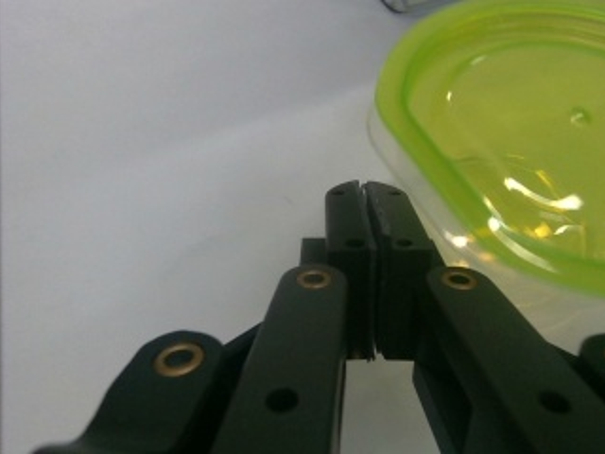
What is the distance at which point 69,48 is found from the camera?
0.21m

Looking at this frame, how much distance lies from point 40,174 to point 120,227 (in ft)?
0.15

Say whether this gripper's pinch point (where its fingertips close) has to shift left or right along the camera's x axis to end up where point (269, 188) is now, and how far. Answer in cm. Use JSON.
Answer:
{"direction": "left", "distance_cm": 3.2}

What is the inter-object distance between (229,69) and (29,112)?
0.09 metres

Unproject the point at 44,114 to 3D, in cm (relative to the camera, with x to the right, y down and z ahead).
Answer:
(-11.6, -5.1, 19.3)

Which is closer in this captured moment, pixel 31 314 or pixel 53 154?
pixel 31 314

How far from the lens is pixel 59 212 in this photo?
0.17m

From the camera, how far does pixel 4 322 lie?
0.478ft

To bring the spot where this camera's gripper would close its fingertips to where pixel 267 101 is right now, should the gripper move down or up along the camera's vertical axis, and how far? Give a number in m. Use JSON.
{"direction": "up", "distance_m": 0.060}

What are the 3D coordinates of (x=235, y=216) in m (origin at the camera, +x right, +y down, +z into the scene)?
(-0.025, -0.004, 0.160)

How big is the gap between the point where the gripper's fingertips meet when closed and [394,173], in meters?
0.07

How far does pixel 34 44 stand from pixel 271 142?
0.14 m

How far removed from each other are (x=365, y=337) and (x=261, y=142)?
115 mm

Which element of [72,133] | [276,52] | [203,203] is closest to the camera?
[203,203]

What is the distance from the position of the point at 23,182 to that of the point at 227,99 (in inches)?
3.57

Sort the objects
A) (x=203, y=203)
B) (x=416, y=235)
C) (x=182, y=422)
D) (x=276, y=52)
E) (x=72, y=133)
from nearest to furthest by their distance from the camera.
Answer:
(x=182, y=422)
(x=416, y=235)
(x=203, y=203)
(x=72, y=133)
(x=276, y=52)

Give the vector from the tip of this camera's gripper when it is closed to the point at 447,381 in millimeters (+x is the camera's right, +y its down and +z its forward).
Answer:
(6, 25, -41)

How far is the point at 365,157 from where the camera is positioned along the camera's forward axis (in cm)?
17.3

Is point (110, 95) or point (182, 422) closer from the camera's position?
point (182, 422)

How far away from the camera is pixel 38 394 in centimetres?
13.3

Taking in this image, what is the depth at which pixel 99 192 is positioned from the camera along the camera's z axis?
17.0 centimetres

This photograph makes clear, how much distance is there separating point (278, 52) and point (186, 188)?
0.09m

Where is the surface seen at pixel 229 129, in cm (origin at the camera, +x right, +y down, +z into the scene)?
(-3.2, -4.3, 18.4)

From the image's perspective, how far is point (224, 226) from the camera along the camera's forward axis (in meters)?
0.16

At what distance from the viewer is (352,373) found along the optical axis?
130 millimetres

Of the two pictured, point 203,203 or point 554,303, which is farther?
point 203,203

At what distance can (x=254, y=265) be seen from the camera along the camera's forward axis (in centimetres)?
14.9
